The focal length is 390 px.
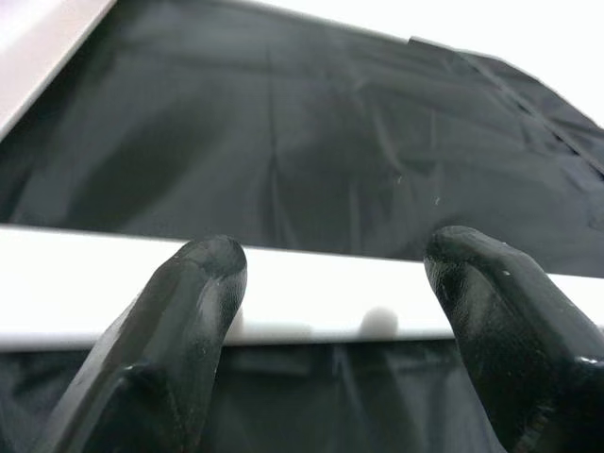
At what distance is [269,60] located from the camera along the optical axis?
378 mm

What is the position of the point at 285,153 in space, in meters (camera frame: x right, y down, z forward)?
(-0.015, -0.050, 0.270)

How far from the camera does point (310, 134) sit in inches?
11.67

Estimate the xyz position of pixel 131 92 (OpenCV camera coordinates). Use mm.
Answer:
(-123, -92, 265)

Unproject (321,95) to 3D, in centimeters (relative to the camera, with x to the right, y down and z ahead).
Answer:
(1.3, -11.7, 35.0)

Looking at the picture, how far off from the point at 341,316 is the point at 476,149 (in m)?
0.28

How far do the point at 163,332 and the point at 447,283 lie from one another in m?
0.06

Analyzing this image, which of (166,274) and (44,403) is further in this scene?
(44,403)

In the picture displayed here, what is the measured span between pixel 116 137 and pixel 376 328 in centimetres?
18.5

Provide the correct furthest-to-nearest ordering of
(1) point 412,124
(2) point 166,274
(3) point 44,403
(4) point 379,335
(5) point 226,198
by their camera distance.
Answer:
(1) point 412,124, (5) point 226,198, (4) point 379,335, (3) point 44,403, (2) point 166,274

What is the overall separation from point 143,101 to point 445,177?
0.773 feet

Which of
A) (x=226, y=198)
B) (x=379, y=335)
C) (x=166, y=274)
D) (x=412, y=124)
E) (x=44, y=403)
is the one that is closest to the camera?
(x=166, y=274)

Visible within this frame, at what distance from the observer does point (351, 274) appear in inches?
6.64

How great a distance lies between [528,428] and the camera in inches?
2.52

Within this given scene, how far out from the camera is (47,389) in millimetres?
122

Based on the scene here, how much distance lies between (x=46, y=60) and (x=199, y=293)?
0.811 ft

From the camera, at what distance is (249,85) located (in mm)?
325

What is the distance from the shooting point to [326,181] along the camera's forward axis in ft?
0.86

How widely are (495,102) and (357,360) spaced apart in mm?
452

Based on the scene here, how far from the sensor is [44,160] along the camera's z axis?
0.20 meters

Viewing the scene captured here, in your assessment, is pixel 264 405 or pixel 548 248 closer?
pixel 264 405

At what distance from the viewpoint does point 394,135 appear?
33.8 centimetres

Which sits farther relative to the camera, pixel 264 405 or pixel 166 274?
pixel 264 405
